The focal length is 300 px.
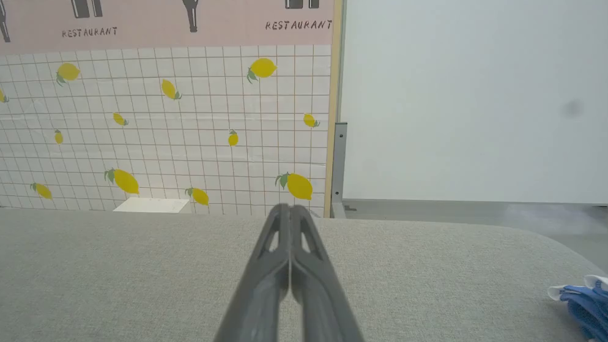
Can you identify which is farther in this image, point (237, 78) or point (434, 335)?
point (237, 78)

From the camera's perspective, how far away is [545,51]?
934 millimetres

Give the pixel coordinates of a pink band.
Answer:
(132, 2)

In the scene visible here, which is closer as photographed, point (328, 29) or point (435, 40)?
point (328, 29)

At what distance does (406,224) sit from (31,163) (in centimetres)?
121.5

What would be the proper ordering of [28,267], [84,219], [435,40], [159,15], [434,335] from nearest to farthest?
[434,335] < [28,267] < [84,219] < [159,15] < [435,40]

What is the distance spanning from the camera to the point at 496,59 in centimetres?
94.7

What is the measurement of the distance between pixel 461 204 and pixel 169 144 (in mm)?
1025

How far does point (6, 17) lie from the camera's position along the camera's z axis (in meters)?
0.794

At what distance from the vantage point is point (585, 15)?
0.897m

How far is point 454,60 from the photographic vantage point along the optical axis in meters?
0.952

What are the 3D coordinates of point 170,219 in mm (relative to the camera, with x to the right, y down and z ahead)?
(-203, 74, 442)

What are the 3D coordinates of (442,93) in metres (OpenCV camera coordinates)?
(0.428, -0.241, 0.986)

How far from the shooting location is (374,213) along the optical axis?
1151mm

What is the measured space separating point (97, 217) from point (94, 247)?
4.11 inches

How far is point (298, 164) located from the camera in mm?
926

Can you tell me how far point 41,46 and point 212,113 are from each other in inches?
21.29

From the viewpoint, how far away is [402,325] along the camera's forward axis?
26.5 cm
